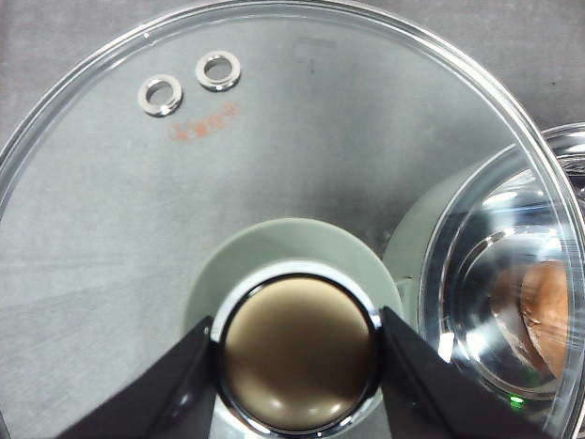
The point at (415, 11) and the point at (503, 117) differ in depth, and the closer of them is the point at (503, 117).
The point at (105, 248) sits 40.3 centimetres from the camera.
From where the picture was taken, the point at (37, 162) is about 42.0 centimetres away.
